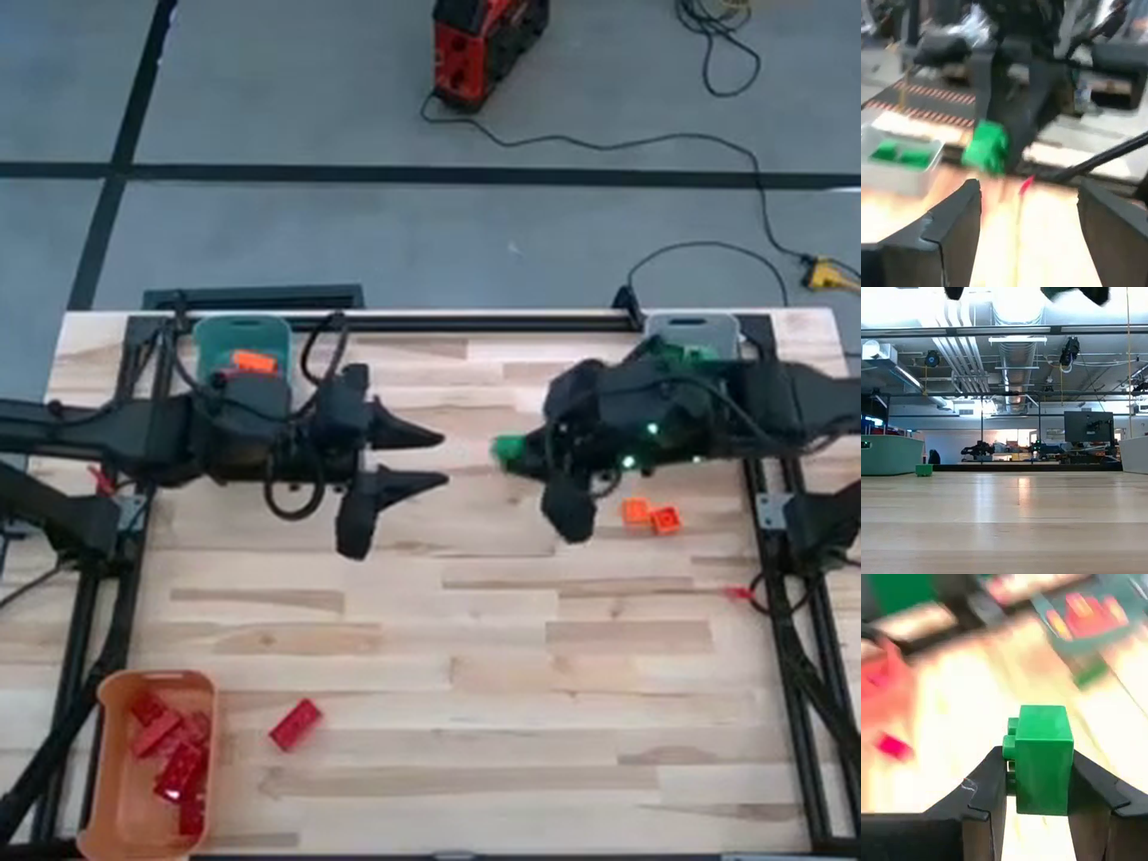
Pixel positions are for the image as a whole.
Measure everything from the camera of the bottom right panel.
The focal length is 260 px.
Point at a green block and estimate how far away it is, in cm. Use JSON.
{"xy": [1042, 759], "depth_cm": 8.7}
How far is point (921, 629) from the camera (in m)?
0.69
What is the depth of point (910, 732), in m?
0.51
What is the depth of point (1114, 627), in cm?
47.1
